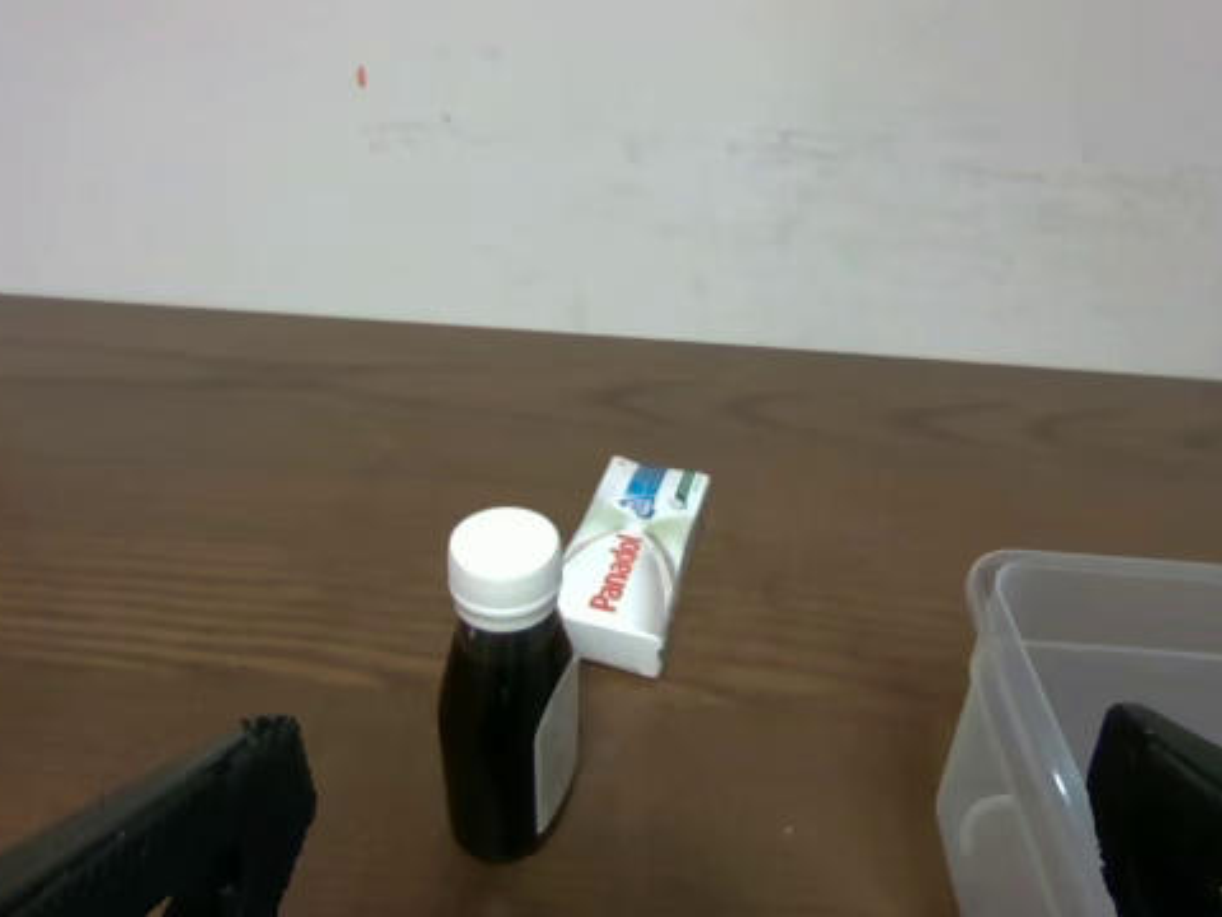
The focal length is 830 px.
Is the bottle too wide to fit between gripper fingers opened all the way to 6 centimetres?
No

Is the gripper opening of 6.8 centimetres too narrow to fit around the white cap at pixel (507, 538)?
No

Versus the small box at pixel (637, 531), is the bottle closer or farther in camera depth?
Closer

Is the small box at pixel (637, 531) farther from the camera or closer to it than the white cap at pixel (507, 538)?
Farther

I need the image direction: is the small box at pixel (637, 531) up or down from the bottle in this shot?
Up

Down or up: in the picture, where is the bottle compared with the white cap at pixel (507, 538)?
Down

